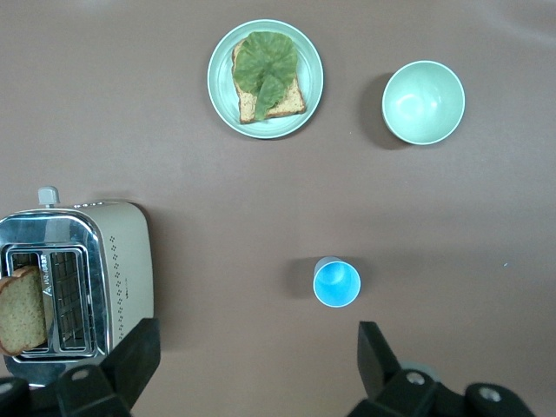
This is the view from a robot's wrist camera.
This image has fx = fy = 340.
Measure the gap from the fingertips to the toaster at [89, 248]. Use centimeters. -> About 37.6 cm
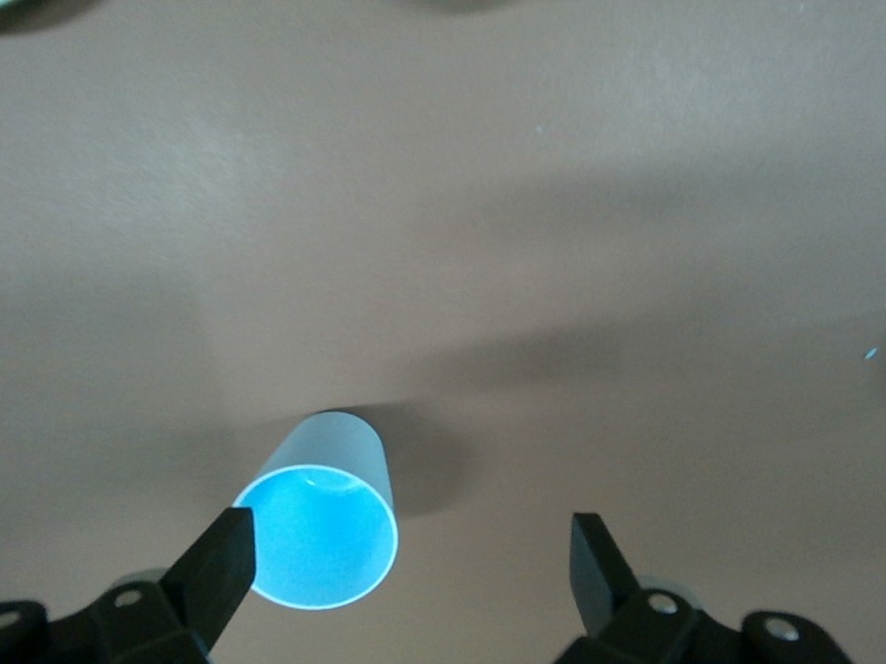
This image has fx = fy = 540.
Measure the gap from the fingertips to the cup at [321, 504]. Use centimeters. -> About 16.3 cm
